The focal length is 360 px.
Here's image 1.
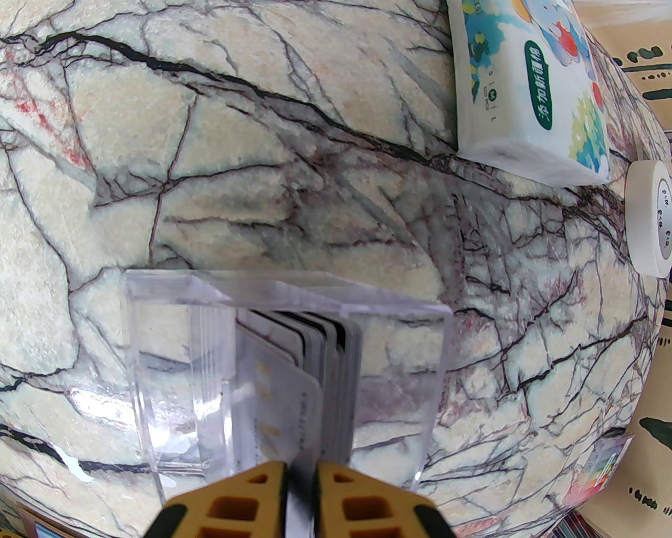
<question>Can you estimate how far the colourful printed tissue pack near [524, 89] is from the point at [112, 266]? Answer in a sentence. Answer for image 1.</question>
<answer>A straight line from the point at [112, 266] to the colourful printed tissue pack near [524, 89] would be 19.7 cm long.</answer>
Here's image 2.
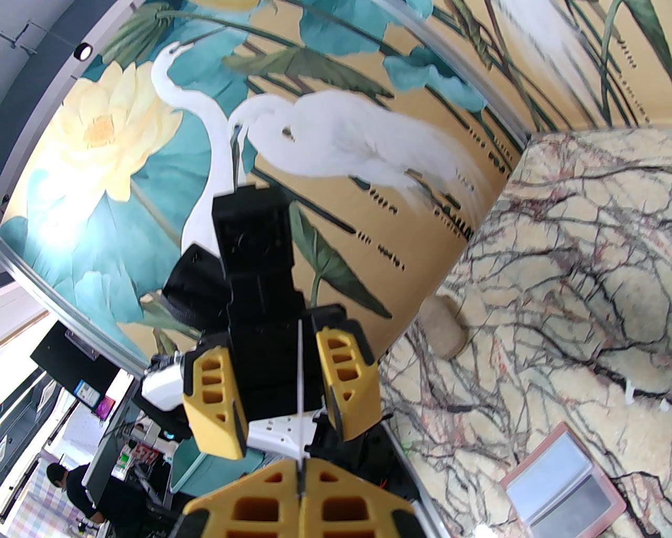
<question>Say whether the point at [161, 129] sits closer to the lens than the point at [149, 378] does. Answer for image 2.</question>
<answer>no</answer>
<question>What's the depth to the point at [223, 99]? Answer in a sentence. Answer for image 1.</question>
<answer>The camera is separated from the point at [223, 99] by 14.0 cm.</answer>
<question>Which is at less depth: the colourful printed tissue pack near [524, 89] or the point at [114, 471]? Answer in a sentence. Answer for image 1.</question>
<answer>Between the point at [114, 471] and the colourful printed tissue pack near [524, 89], the nearer to the camera turns out to be the colourful printed tissue pack near [524, 89].</answer>
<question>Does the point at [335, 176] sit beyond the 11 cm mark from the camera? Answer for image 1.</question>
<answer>yes</answer>
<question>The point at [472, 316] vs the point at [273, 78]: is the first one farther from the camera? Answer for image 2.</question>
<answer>no</answer>
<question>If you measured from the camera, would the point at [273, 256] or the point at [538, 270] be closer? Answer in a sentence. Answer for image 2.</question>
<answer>From the camera's viewpoint, the closer of the point at [273, 256] and the point at [538, 270] is the point at [273, 256].</answer>
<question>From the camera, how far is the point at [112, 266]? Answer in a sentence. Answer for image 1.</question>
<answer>The picture puts the point at [112, 266] at a depth of 14.0 cm.</answer>
